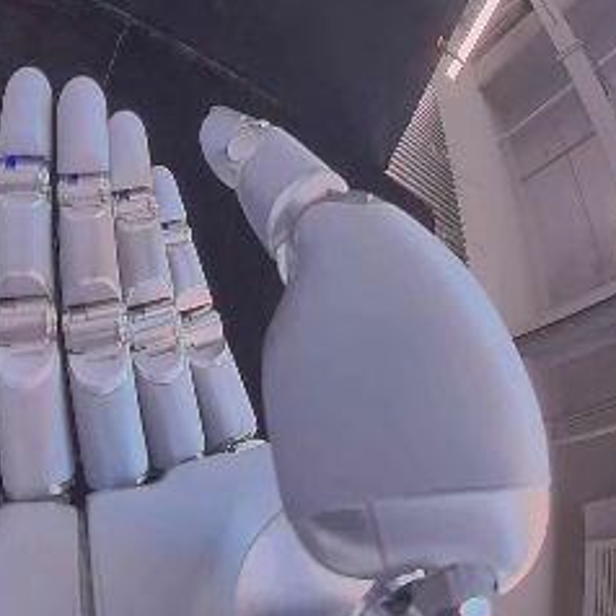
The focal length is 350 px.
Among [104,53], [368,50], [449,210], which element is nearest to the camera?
[104,53]

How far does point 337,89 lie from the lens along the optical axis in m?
0.97

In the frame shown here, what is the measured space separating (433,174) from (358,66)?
2.830ft

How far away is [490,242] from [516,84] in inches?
61.55

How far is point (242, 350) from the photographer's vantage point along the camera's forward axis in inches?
29.65

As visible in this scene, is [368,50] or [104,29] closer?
[104,29]

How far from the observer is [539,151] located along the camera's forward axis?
243.6 centimetres

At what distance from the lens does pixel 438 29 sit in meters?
0.94

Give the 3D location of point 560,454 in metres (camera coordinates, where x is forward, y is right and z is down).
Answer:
(1.929, 1.647, 0.808)

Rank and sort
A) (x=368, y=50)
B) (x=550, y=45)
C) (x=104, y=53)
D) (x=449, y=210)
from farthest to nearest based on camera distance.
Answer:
(x=550, y=45), (x=449, y=210), (x=368, y=50), (x=104, y=53)

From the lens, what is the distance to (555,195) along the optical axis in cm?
232.5

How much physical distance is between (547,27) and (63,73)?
2.91 meters

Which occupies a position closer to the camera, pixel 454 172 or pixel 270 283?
pixel 270 283

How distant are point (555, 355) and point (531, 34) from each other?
2214 millimetres

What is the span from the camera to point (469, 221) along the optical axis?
1.79 m

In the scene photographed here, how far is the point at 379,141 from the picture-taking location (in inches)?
44.57

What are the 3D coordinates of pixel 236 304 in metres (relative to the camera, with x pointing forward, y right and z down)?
(0.768, -0.158, -0.006)

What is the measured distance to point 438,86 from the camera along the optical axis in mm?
2045

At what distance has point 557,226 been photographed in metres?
2.29

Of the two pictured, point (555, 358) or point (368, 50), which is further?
point (555, 358)

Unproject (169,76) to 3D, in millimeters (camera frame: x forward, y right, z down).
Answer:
(754, -348, -469)

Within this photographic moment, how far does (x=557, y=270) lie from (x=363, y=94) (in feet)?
7.05

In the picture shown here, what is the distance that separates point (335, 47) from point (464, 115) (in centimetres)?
175.0
